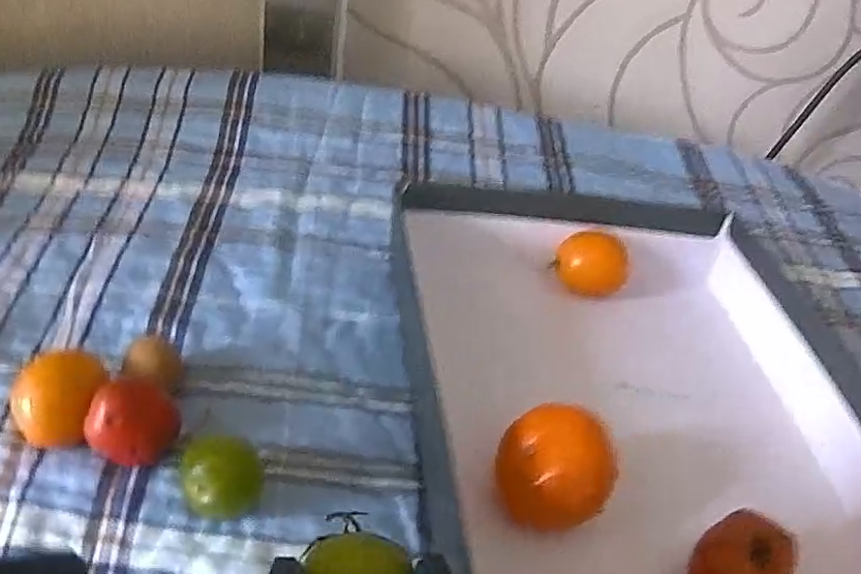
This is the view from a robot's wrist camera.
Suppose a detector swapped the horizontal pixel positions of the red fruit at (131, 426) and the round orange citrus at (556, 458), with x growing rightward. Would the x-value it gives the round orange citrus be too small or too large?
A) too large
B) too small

B)

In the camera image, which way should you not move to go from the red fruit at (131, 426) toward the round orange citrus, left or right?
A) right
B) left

B)

